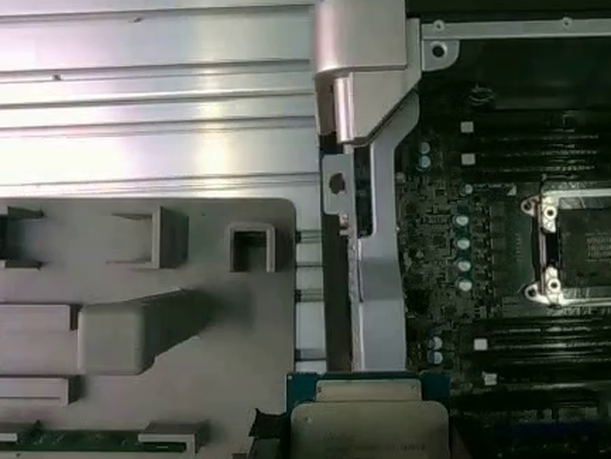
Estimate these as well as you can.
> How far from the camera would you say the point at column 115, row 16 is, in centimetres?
39.5 centimetres
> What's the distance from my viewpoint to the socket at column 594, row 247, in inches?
13.9 inches
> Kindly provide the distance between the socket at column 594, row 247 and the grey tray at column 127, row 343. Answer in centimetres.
28.8 centimetres
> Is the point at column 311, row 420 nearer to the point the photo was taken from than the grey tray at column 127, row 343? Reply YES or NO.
YES
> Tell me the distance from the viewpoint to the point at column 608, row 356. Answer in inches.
13.7 inches
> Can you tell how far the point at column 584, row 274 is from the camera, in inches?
13.8 inches
